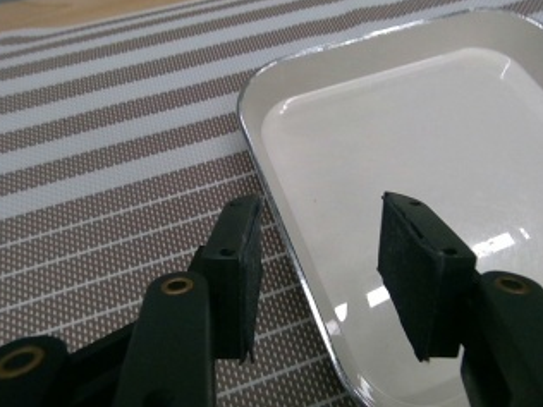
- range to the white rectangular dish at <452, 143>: 16 cm
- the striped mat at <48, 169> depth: 16 cm
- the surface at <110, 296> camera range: 13 cm
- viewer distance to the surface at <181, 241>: 14 cm
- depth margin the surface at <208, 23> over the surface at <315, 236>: 6 cm
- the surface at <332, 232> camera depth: 14 cm
